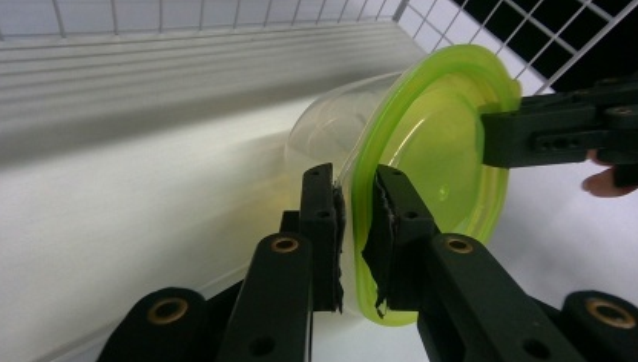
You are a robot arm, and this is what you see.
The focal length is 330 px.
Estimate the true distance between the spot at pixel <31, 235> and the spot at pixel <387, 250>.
12.9 centimetres
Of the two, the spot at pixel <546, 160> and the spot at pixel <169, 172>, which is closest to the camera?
the spot at pixel <546, 160>
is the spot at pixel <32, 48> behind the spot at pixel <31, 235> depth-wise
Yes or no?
yes
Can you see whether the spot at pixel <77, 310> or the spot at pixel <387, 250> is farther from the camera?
the spot at pixel <77, 310>
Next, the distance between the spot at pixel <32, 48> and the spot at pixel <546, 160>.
24.4 centimetres
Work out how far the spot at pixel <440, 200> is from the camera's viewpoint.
14.7 centimetres
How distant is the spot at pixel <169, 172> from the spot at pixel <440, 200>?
12.5 centimetres
